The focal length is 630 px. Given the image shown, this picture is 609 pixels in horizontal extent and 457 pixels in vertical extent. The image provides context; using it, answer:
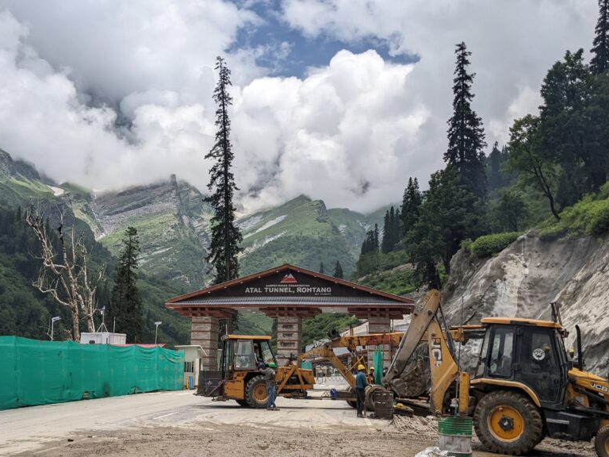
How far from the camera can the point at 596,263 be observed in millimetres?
30716

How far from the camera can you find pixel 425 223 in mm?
63328

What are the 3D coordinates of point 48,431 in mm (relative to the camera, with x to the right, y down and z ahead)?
(-5697, 4513, 14019)

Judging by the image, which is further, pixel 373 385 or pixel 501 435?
pixel 373 385

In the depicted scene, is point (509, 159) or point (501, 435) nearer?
point (501, 435)

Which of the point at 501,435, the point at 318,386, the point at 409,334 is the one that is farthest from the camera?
the point at 318,386

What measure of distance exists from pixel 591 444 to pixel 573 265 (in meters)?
23.4

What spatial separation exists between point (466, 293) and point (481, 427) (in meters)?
31.0

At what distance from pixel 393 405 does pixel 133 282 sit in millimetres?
67999

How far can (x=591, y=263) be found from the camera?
1257 inches

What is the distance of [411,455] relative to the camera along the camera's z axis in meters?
11.4

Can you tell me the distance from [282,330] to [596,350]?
19860 millimetres

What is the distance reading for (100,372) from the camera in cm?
2801

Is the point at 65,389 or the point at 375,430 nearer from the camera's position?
the point at 375,430

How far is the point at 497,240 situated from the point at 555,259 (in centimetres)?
807

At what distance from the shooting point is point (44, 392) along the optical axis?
2274 cm

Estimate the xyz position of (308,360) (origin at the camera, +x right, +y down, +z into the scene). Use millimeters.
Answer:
(147, 5520, 26376)

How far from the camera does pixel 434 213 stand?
62.1 m

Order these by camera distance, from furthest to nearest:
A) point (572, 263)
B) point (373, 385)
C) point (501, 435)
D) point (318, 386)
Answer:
point (318, 386), point (572, 263), point (373, 385), point (501, 435)

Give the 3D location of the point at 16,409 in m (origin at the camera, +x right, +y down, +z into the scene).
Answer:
(-9.32, 5.86, 20.35)

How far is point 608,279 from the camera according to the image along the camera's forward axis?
26.9 metres

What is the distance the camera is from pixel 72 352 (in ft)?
82.8

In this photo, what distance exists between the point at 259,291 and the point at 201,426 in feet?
72.9
